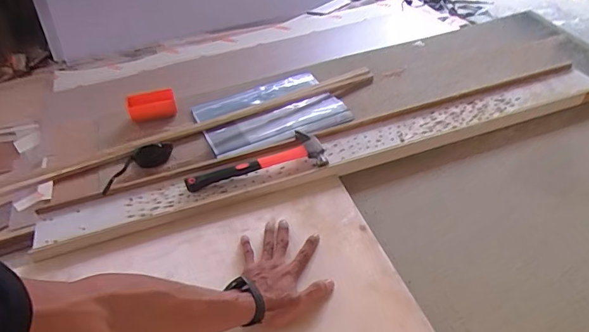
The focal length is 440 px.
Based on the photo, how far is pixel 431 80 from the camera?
43.37 inches

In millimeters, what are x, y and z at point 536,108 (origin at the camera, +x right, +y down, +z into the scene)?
(528, -127, 963)

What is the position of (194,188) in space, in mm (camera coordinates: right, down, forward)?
(-186, 42, 819)

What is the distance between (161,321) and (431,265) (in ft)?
1.42

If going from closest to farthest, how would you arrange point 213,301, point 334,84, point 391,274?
point 213,301, point 391,274, point 334,84

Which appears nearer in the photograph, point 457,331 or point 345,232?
point 457,331

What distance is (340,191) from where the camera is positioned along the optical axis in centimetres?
81.1

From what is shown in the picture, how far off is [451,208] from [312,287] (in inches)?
11.91

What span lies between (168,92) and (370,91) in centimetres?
49.1

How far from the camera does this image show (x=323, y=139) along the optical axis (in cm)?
92.0

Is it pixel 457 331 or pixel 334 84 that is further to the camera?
pixel 334 84

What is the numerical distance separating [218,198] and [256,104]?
316mm

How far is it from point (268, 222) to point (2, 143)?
6.945 feet

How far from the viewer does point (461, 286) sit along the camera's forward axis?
0.66m

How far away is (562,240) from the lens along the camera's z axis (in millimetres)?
713

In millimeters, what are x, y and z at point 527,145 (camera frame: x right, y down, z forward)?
(480, -42, 907)

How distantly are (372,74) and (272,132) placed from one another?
0.34 m

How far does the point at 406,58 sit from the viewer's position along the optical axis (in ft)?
3.94

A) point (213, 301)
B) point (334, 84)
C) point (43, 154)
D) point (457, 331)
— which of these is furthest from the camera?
point (43, 154)

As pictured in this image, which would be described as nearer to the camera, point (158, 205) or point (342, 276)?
point (342, 276)

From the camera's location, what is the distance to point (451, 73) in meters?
1.12

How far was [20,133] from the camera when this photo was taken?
91.02 inches

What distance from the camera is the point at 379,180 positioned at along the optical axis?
83.9 centimetres
